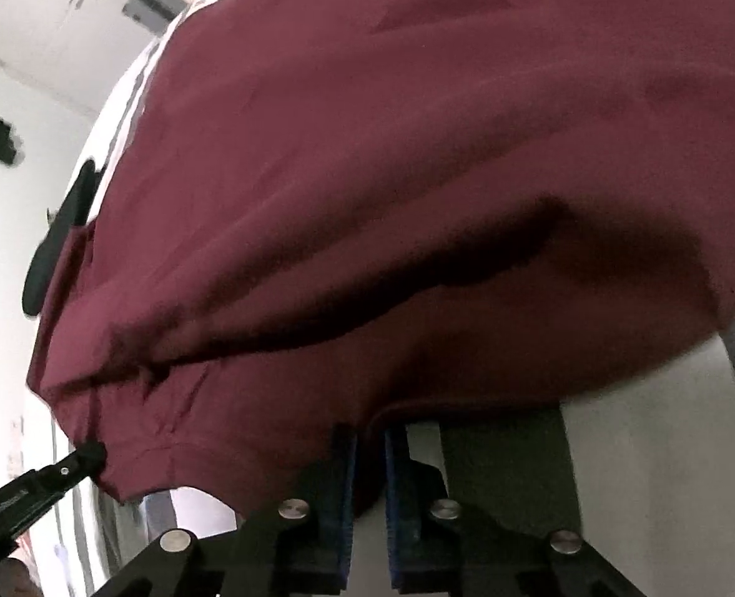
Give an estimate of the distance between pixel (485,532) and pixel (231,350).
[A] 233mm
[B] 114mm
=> B
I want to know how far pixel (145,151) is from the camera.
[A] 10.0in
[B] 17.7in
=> A
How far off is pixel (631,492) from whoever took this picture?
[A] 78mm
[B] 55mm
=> A
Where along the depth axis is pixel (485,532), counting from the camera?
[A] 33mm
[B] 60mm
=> B
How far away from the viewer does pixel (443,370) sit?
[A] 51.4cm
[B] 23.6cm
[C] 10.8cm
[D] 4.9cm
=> C
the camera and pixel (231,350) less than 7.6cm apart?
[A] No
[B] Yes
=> A
